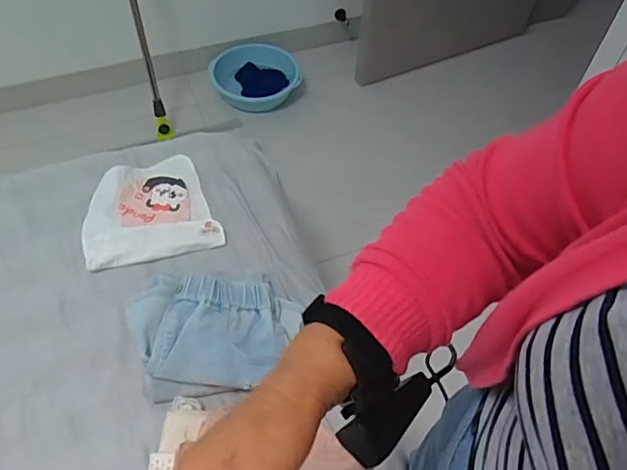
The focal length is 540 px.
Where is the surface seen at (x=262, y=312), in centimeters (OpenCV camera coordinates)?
(-7.5, 11.4, 79.8)

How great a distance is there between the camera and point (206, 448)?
29.5 cm

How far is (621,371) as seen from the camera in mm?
214

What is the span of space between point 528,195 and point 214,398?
1.937 ft

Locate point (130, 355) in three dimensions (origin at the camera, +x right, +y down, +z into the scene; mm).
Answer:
(-273, 181, 809)

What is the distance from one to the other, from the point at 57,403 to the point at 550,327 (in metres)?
0.733

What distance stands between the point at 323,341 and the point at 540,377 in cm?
12.8

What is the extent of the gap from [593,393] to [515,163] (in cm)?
17.6

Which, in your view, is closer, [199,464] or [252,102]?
[199,464]

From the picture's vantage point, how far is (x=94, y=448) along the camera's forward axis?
2.423 feet

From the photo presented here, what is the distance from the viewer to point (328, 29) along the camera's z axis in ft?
7.373

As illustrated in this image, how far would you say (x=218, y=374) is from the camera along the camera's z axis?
74.6 centimetres

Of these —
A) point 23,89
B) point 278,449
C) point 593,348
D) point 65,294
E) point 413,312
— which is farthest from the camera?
point 23,89

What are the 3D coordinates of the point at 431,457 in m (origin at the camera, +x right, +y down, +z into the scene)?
(0.135, 0.255, 0.619)

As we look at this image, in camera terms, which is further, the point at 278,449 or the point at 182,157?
the point at 182,157

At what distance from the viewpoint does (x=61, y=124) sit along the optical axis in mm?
1779

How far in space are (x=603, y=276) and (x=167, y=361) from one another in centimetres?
62.5

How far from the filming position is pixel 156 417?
0.759m

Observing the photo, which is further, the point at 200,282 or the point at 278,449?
the point at 200,282

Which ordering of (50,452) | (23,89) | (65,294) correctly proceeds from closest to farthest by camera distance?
(50,452), (65,294), (23,89)

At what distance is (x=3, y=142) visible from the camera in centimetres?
178.7

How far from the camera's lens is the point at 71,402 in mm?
774

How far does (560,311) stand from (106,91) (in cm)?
172.4
